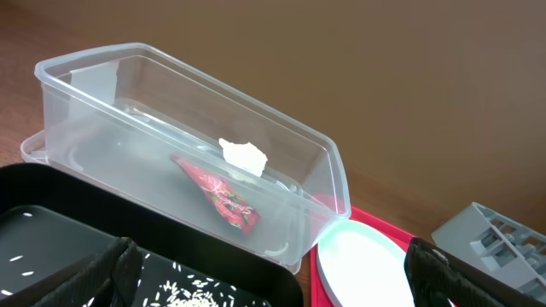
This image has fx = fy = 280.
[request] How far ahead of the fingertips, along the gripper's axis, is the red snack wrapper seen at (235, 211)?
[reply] 156 millimetres.
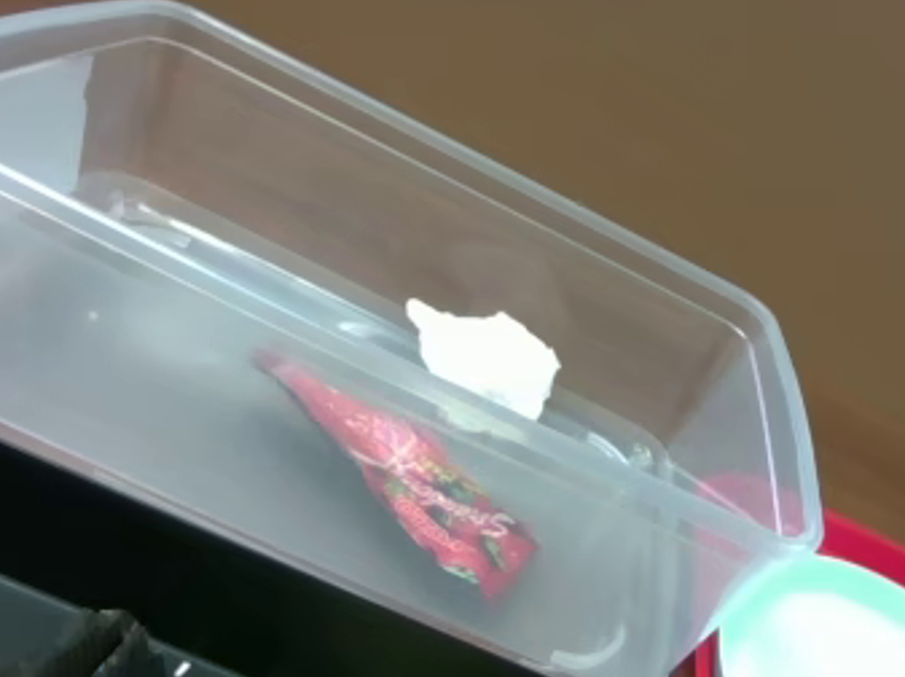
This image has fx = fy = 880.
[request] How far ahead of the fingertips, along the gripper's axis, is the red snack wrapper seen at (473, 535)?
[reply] 156 millimetres.
